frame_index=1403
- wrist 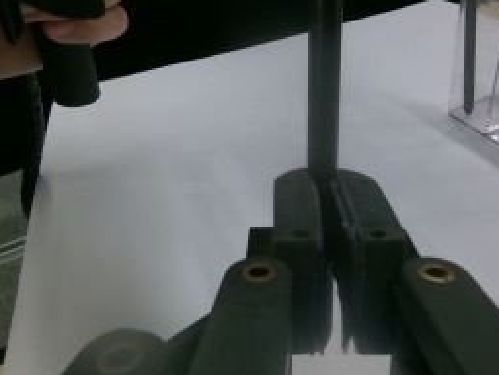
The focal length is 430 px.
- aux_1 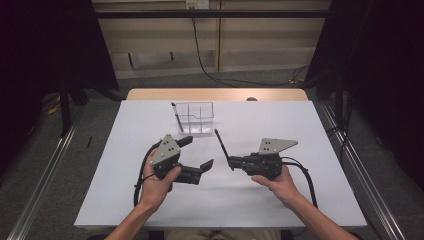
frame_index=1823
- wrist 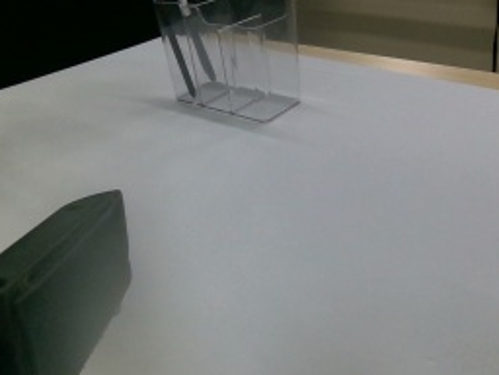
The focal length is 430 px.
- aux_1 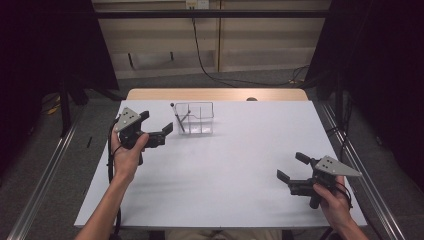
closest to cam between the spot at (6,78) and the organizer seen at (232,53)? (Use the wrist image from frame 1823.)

The organizer seen at (232,53), it seems.

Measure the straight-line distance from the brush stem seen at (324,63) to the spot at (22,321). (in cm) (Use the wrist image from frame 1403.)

The distance is about 23.2 cm.

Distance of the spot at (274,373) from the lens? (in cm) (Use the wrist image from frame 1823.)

Around 18.0 cm.

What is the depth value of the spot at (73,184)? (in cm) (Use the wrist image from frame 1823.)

About 33.6 cm from the camera.

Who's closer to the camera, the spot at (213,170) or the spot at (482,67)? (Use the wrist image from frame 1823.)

Looks like the spot at (213,170).

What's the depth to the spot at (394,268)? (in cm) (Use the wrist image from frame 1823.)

I'd estimate 21.8 cm.

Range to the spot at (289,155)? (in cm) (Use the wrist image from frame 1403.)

Its depth is about 31.7 cm.

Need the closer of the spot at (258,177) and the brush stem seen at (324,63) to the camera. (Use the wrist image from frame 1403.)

The brush stem seen at (324,63), I think.

